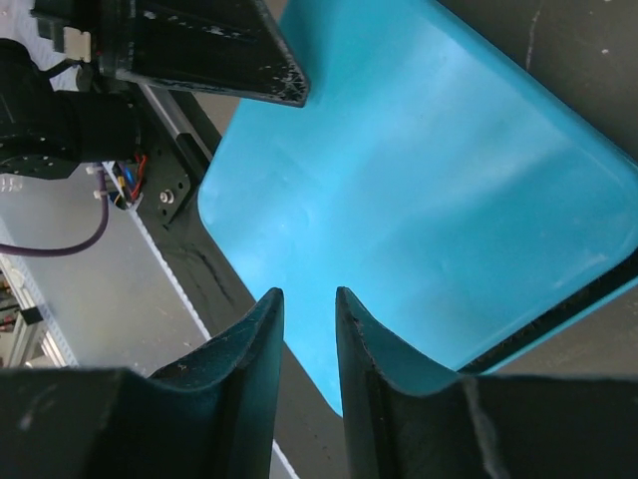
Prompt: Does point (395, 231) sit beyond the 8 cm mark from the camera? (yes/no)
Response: yes

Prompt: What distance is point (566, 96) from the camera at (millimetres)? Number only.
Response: 185

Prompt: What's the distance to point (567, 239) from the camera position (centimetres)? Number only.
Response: 13.8

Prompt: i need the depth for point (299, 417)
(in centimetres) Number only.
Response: 34.4

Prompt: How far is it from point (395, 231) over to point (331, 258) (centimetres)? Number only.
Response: 3.9

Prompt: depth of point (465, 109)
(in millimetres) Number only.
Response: 151

